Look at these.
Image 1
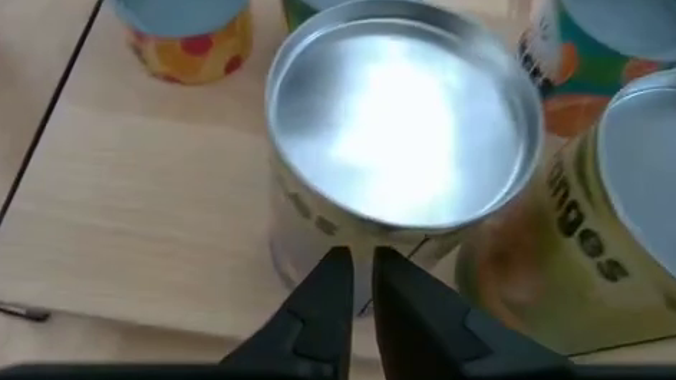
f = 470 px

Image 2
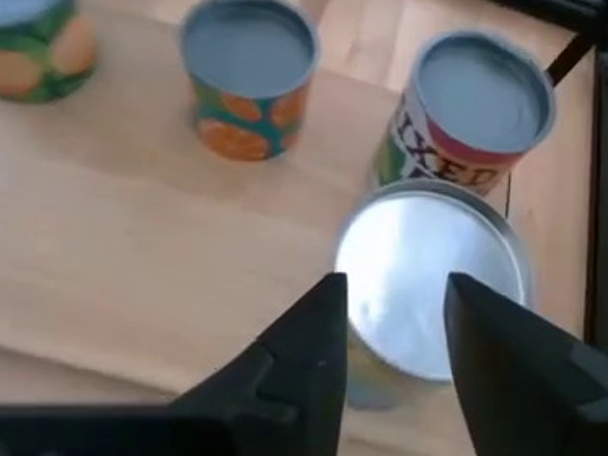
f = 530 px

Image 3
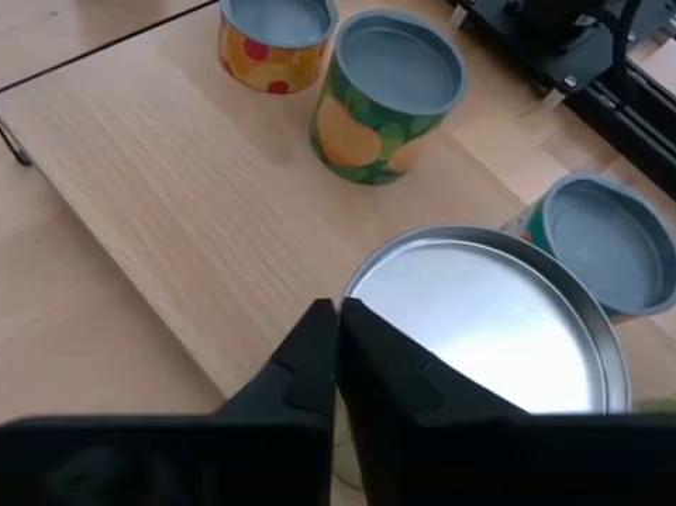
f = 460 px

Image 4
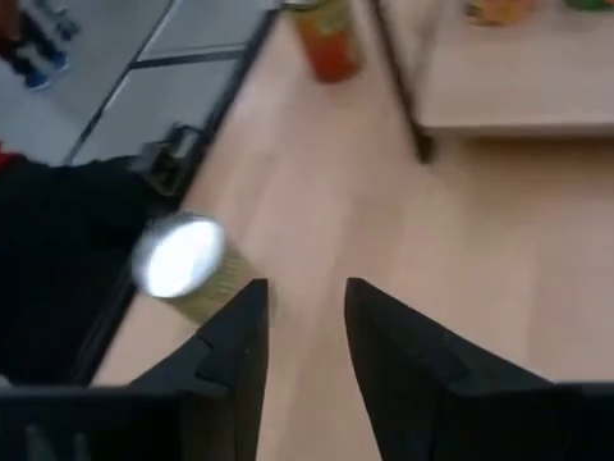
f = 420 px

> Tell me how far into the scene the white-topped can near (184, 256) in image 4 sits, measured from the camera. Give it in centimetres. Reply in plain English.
Close to 27.8 cm.
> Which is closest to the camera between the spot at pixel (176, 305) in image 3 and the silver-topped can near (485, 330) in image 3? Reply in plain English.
The nearer one is the silver-topped can near (485, 330) in image 3.
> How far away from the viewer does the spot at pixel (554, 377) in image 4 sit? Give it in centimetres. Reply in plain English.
Approximately 26.4 cm.
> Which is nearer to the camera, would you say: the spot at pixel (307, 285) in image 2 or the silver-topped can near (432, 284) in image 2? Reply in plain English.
That would be the silver-topped can near (432, 284) in image 2.
